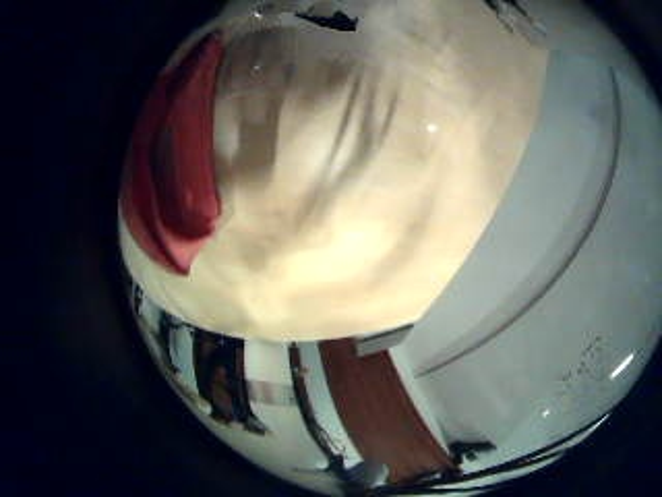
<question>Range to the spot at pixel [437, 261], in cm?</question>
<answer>20.9cm.</answer>
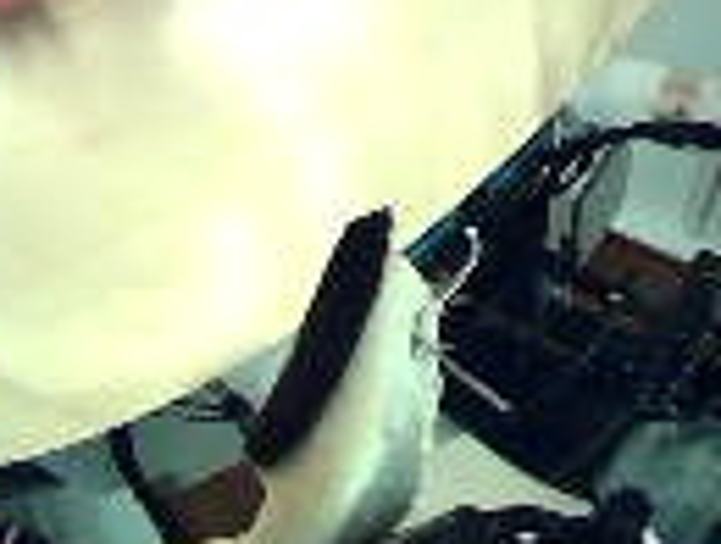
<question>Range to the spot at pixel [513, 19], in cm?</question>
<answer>26.7cm.</answer>
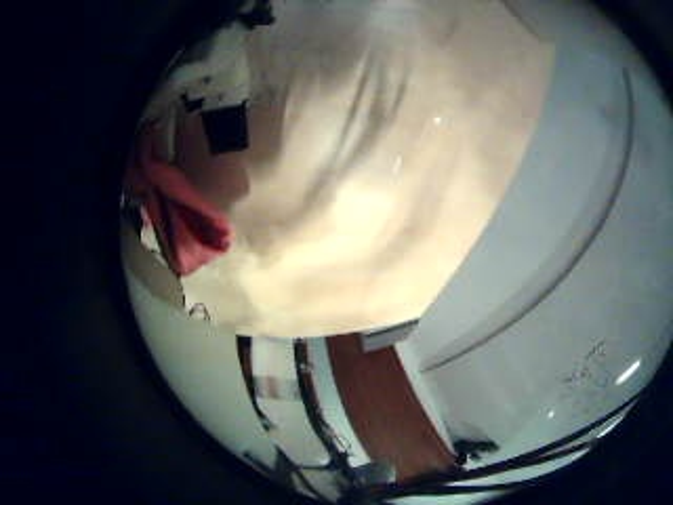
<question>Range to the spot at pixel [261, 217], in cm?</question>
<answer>9.5cm.</answer>
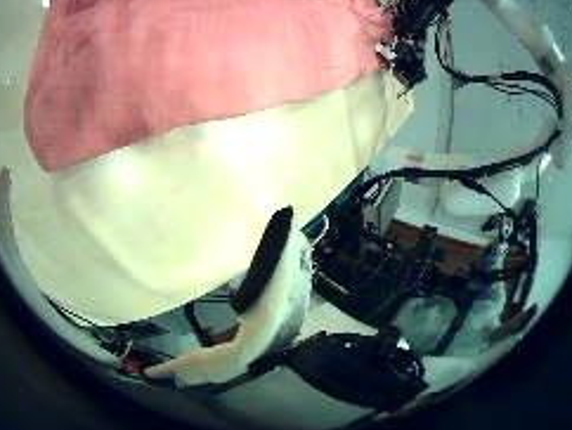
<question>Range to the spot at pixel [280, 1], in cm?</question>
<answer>10.4cm.</answer>
